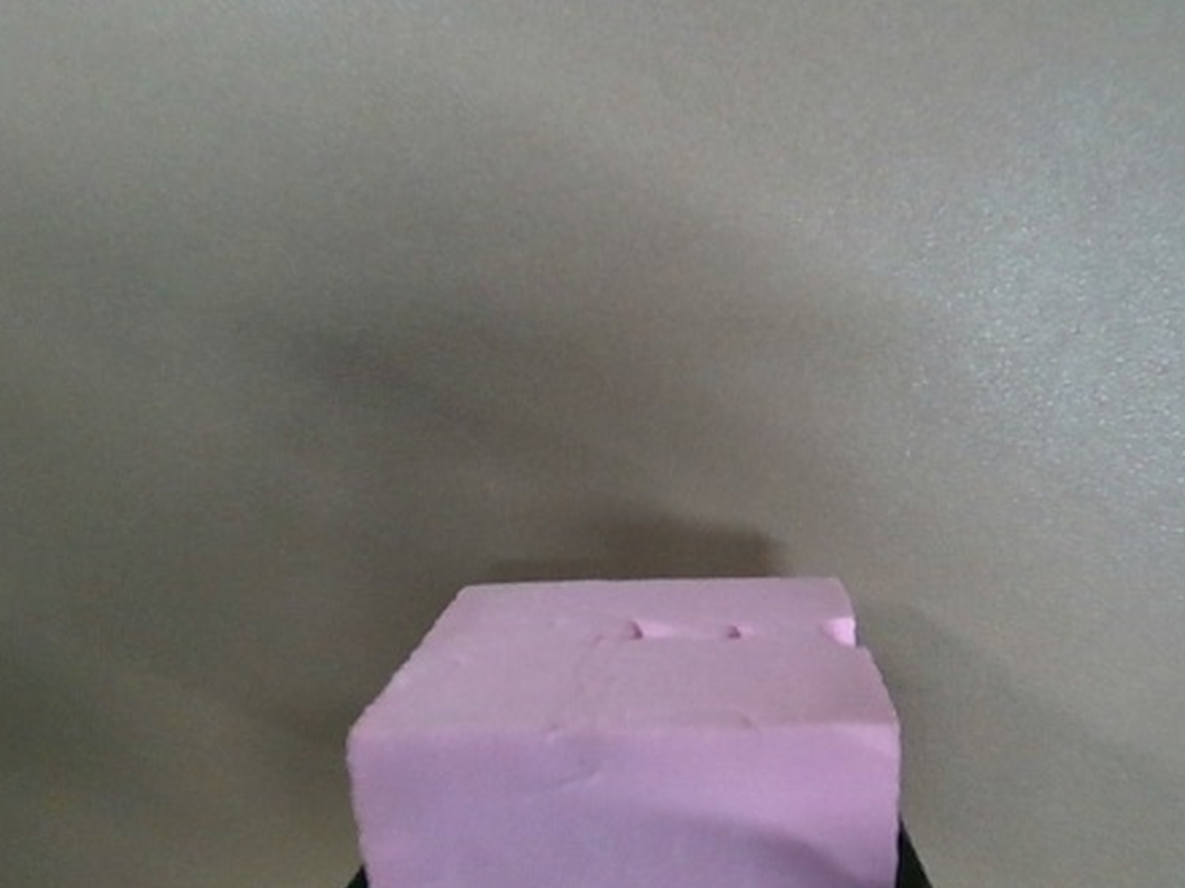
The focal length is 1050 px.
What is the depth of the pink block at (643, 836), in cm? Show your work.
Real size ~ 6.0 cm
Edges: (363, 836), (894, 836)
Size in pixels = 894 - 363 = 531 px
Distance = focal length * real size / size in pixels = 1050 * 6.0 / 531 = 11.9 cm
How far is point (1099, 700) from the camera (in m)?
0.194
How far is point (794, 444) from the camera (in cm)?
19.3
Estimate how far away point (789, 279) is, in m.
0.189
